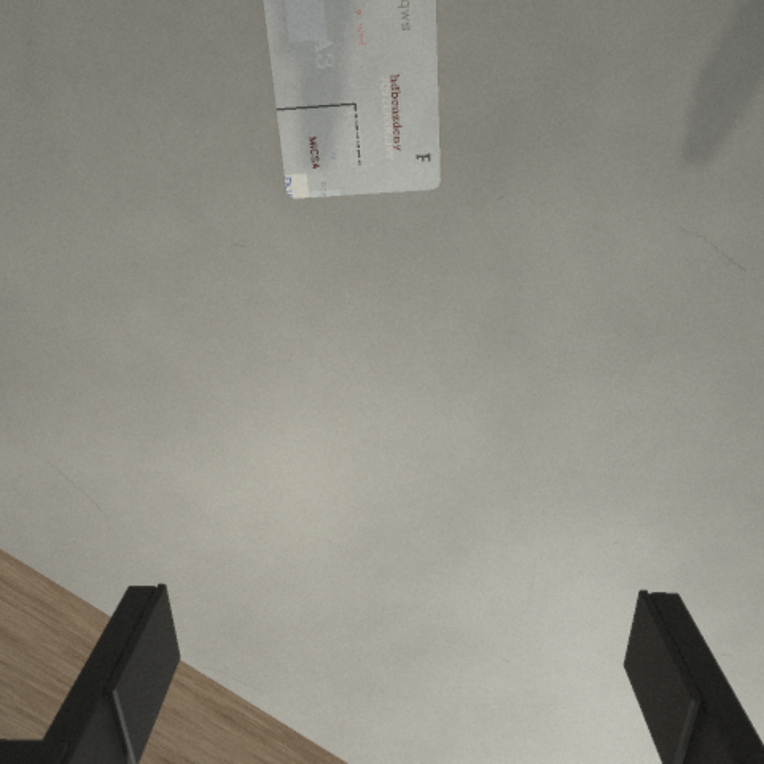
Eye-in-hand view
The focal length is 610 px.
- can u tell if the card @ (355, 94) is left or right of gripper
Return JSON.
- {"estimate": "left"}
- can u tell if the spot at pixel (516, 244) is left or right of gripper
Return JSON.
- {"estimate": "right"}
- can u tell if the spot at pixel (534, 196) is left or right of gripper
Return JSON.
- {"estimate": "right"}
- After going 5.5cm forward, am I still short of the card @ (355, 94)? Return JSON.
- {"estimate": true}
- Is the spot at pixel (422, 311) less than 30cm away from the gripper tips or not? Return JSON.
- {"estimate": true}
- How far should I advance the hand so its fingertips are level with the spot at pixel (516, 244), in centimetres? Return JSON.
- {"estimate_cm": 12.3}
